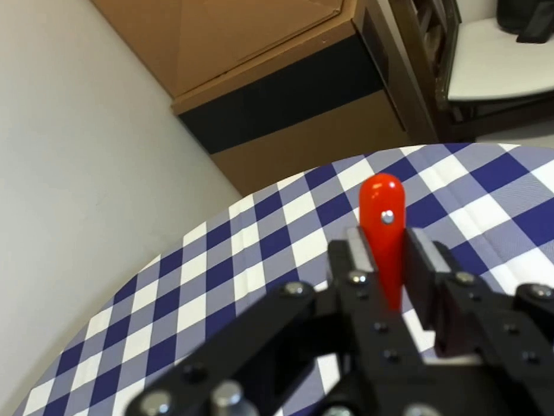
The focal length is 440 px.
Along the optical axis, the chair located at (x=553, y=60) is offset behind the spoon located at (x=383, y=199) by 23.5 inches.
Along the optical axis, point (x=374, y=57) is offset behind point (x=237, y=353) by 34.0 inches.
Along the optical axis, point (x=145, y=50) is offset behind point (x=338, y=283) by 39.0 inches.
